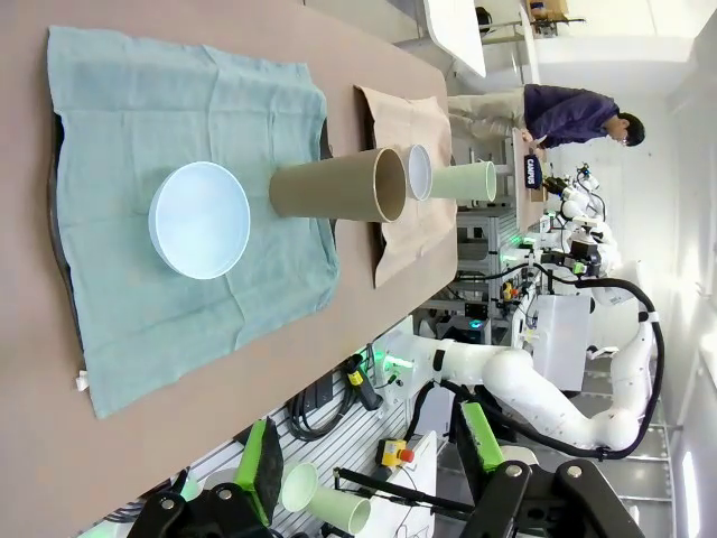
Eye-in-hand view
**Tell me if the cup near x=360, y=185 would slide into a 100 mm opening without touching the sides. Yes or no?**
yes

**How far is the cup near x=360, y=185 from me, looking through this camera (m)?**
0.46 m

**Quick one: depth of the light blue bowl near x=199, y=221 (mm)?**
415 mm

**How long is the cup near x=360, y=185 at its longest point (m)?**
0.18 m

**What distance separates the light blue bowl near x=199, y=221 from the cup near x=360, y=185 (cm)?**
18 cm

